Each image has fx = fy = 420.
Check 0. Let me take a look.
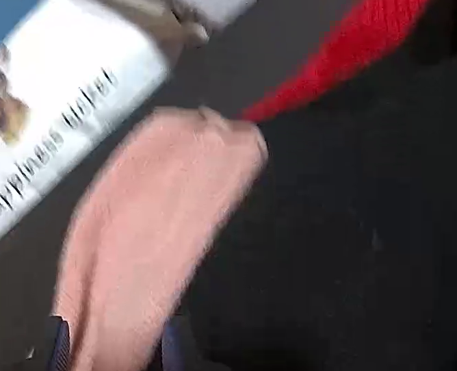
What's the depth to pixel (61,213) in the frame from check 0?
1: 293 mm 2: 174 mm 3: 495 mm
1

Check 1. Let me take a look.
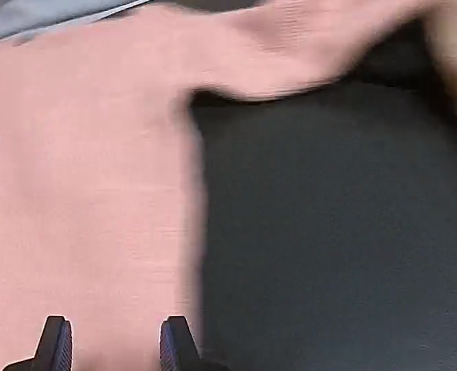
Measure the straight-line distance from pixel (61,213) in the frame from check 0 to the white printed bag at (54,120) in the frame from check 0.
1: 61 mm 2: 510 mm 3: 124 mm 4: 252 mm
4

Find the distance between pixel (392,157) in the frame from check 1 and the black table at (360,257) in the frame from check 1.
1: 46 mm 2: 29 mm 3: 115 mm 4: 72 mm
4

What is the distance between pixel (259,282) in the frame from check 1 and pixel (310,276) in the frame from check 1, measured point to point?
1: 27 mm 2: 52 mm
1

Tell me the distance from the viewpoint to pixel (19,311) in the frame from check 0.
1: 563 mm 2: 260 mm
2

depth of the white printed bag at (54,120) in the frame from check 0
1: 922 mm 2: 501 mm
2

